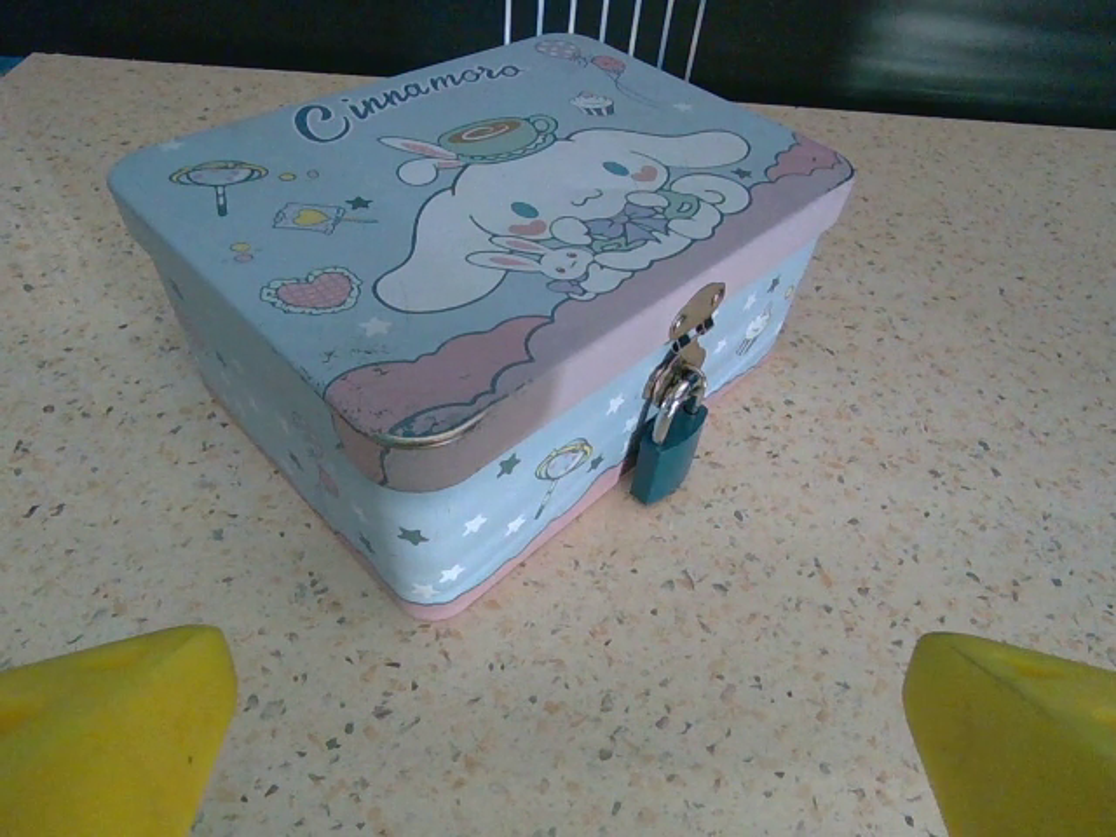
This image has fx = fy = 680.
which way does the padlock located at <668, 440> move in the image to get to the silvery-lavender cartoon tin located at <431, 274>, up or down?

Up.

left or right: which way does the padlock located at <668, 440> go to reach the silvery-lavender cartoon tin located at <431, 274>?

Left.

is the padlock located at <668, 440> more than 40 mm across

No.

